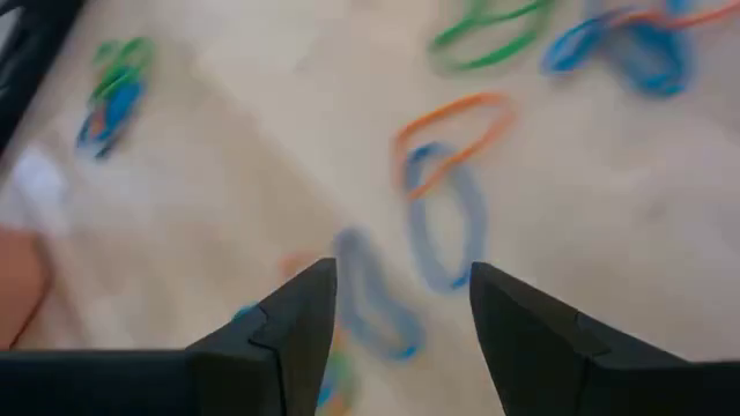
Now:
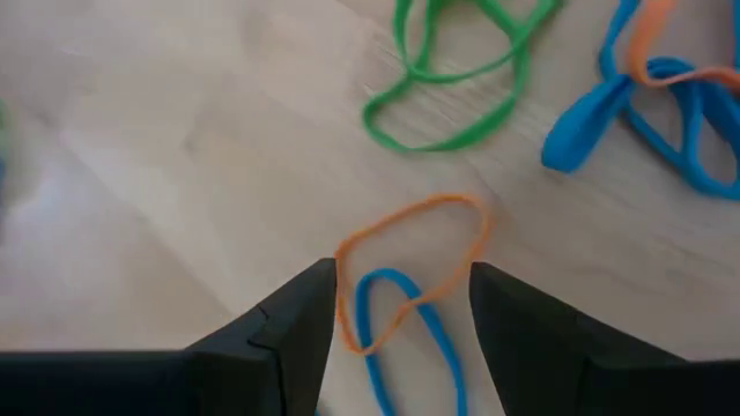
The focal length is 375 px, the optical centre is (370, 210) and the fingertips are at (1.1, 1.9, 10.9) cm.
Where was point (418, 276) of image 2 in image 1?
[454, 145]
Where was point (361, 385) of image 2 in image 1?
[403, 228]
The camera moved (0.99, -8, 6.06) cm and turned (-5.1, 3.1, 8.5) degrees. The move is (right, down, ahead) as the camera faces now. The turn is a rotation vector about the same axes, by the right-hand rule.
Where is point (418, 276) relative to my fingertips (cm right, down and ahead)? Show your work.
Match in image 1: (454, 145)
Lens distortion: small
Corrected for the turn = (454, 145) rotated by (5.1, -3.1, -8.5) degrees = (421, 100)
Disparity in y = 100 − 276 = -176 px
Pixels from centre = 100 − 210 = -110 px
Depth = (focal length × move down − pixels from centre × move ahead) / disparity = (375 × (-8) − (-110) × 6.06) / (-176) = (-3000 − (-666.6)) / (-176) = -2333.4 / (-176) = 13.3 cm
Right of the camera = (x − centre x) × depth / focal length = (418 − 370) × 13.3 / 375 = 1.7 cm
Down from the camera = (y − centre y) × depth / focal length = (276 − 210) × 13.3 / 375 = 2.3 cm
From the fingertips = (right, down, depth) − fingertips = (1.7, 2.3, 13.3) − (1.1, 1.9, 10.9) = (0.6, 0.4, 2.4) cm
Between the fingers? no
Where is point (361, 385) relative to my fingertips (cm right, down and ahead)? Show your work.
Match in image 1: (403, 228)
Lens distortion: small
Corrected for the turn = (403, 228) rotated by (5.1, -3.1, -8.5) degrees = (383, 191)
Disparity in y = 191 − 385 = -194 px
Pixels from centre = 191 − 210 = -19 px
Depth = (focal length × move down − pixels from centre × move ahead) / disparity = (375 × (-8) − (-19) × 6.06) / (-194) = (-3000 − (-115.14)) / (-194) = -2884.86 / (-194) = 14.9 cm
Right of the camera = (x − centre x) × depth / focal length = (361 − 370) × 14.9 / 375 = -0.4 cm
Down from the camera = (y − centre y) × depth / focal length = (385 − 210) × 14.9 / 375 = 7.0 cm
From the fingertips = (right, down, depth) − fingertips = (-0.4, 7.0, 14.9) − (1.1, 1.9, 10.9) = (-1.5, 5.1, 4.0) cm
Between the fingers? no
